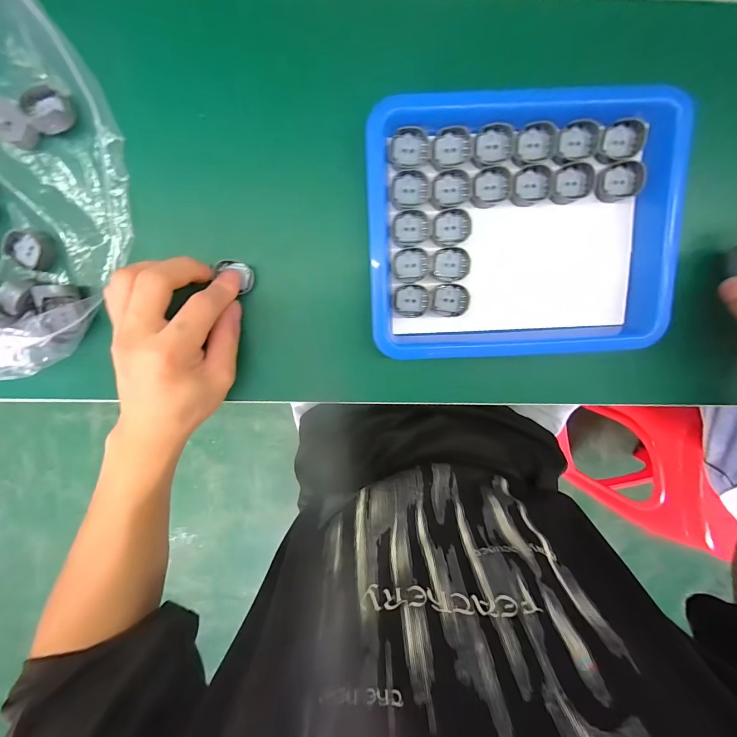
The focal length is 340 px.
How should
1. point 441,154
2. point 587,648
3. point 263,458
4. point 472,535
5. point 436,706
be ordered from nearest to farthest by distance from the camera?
1. point 436,706
2. point 587,648
3. point 441,154
4. point 472,535
5. point 263,458

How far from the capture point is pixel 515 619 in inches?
8.19

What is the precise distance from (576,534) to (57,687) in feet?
1.297

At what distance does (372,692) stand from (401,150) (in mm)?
318

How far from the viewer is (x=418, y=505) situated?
0.286 meters

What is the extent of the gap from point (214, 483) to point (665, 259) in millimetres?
1184

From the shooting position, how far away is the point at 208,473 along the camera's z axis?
1063 mm

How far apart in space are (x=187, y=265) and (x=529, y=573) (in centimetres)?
31.2

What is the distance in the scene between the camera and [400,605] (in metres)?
0.213

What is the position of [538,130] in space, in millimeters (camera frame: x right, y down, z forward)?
(117, -167, 233)

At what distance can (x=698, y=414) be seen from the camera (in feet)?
1.984

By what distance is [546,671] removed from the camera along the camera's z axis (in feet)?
0.599

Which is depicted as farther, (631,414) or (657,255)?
(631,414)

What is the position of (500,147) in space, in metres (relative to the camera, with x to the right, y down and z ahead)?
(0.091, -0.156, 0.234)

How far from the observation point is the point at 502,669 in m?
0.184

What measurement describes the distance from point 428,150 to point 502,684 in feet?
1.042

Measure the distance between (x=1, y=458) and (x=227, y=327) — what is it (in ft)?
4.435

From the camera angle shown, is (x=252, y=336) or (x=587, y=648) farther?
(x=252, y=336)

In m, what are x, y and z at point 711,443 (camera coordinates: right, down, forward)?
(0.552, 0.120, 0.568)

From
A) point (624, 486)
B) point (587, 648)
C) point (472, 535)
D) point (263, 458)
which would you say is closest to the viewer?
point (587, 648)

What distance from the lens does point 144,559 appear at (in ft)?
0.858

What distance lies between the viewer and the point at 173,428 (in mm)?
222

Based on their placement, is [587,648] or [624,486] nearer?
[587,648]
